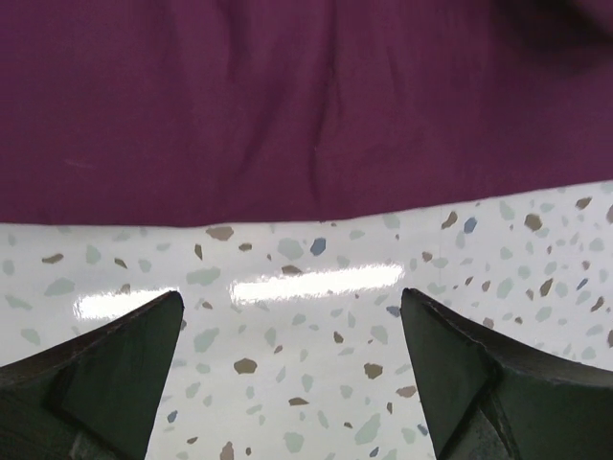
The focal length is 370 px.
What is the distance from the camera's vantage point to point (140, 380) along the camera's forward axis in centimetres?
10.9

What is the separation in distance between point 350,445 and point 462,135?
0.299 m

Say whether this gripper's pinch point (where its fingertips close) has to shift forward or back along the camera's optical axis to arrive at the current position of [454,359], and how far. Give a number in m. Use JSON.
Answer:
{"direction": "back", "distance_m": 0.052}

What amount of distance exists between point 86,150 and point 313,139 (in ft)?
0.523

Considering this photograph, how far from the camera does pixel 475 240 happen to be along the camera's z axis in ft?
1.141

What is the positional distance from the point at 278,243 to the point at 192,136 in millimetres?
104

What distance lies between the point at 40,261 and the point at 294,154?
0.198 meters

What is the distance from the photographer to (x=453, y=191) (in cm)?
33.1

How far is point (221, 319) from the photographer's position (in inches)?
11.89

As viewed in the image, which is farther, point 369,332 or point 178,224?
point 369,332

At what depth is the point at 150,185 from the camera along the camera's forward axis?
27.1 cm

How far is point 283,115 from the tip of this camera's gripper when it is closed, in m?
0.155

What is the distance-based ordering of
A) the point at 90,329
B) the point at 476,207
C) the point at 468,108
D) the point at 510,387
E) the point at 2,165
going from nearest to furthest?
1. the point at 510,387
2. the point at 2,165
3. the point at 90,329
4. the point at 468,108
5. the point at 476,207

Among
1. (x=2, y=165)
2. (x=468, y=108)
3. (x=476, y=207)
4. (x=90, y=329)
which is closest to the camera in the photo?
(x=2, y=165)

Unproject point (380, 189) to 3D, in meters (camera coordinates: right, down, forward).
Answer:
(0.057, -0.037, 0.311)

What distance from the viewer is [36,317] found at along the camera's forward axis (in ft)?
0.884

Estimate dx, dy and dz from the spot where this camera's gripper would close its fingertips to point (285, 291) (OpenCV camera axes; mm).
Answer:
(-14, 24, 163)

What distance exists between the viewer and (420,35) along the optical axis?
0.923ft

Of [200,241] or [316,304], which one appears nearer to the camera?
[200,241]

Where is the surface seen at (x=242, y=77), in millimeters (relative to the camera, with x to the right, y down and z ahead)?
(-47, -106, 252)

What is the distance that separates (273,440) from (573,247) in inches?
13.69

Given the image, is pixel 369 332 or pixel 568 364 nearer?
pixel 568 364

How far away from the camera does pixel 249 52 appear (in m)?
0.248

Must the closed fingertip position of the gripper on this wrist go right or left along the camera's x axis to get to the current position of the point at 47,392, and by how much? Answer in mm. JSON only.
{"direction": "left", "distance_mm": 43}

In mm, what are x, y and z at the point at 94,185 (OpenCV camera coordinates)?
(-155, -34, 263)

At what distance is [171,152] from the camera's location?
268 millimetres

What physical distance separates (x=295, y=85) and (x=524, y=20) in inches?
8.73
